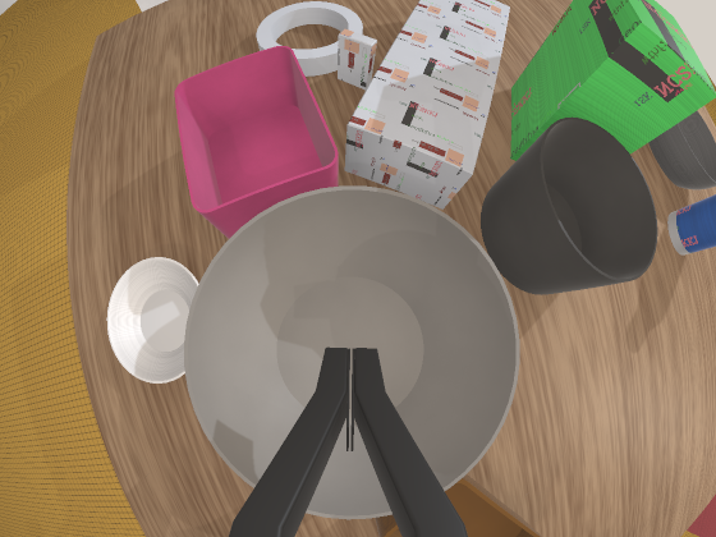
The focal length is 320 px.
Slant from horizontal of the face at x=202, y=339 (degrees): 78°
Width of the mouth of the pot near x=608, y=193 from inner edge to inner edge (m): 0.11 metres
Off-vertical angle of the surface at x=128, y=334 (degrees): 49°
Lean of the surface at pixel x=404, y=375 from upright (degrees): 90°
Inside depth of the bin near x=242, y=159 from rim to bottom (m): 0.07 metres
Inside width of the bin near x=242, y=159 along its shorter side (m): 0.08 metres
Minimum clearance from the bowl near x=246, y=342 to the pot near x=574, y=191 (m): 0.04 metres
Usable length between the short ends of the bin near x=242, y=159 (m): 0.11 metres
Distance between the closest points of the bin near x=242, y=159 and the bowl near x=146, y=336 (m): 0.03 metres
